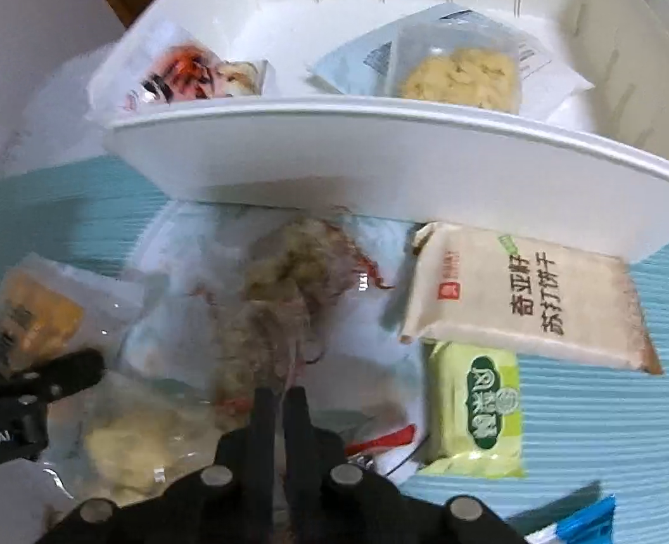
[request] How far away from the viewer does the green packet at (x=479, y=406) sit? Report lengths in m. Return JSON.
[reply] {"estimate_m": 0.139}
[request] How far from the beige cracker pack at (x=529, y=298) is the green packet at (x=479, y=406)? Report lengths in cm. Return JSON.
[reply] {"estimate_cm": 4.8}
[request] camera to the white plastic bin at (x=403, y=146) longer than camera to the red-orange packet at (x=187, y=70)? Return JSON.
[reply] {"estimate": false}
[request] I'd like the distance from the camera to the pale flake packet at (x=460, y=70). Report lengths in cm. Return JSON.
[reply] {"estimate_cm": 15.7}
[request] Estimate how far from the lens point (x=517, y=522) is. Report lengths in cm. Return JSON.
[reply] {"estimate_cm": 13.0}
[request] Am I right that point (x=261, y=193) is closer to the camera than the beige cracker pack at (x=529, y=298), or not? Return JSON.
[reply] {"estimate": false}
